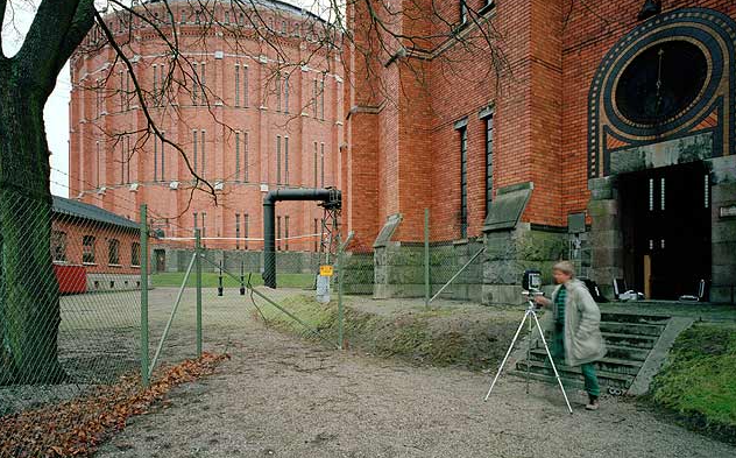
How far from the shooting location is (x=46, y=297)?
562 centimetres

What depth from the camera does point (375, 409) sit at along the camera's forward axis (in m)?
4.92

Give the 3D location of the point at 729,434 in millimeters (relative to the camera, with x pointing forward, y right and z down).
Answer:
(4072, 3291, 1865)

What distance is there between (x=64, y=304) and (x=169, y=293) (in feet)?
30.7

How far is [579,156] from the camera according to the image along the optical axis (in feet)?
33.8

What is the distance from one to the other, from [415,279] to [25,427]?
1104cm

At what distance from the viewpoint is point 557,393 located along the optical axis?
5.53 meters

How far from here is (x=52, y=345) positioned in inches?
224

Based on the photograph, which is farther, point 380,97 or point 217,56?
point 217,56

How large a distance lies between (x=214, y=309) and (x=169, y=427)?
11883 millimetres

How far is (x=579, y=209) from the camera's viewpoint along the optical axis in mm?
10270

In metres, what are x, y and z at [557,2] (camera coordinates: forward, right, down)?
(10.83, 4.47, -5.33)

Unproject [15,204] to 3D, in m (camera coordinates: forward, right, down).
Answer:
(5.48, -4.18, -0.29)

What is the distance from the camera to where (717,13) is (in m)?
8.18

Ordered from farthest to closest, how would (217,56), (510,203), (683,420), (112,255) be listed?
(217,56), (112,255), (510,203), (683,420)

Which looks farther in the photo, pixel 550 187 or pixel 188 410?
pixel 550 187

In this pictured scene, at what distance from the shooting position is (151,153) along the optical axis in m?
43.9

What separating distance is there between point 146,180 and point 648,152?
145 ft

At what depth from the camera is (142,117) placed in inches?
1770

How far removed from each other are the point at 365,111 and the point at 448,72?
154 inches

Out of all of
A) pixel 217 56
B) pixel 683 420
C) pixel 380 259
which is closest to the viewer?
pixel 683 420

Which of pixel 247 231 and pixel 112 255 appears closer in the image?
pixel 112 255

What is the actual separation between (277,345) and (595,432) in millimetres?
6435
